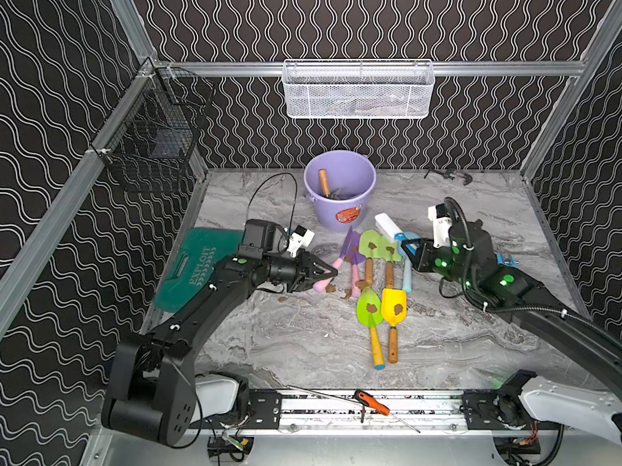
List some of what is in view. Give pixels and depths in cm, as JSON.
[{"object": "lime front trowel wooden handle", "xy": [323, 178], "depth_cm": 104.0}, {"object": "green plastic tool case", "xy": [196, 262], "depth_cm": 94.0}, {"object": "yellow square trowel", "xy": [393, 301], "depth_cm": 91.5}]
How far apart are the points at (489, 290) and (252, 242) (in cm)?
44.3
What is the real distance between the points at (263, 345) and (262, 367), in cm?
5.4
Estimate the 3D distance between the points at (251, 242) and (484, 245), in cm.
43.4
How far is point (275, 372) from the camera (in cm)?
81.7
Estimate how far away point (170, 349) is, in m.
0.43
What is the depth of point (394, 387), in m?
0.80
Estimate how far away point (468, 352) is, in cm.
84.7
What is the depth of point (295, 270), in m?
0.73
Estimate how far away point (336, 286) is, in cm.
94.4
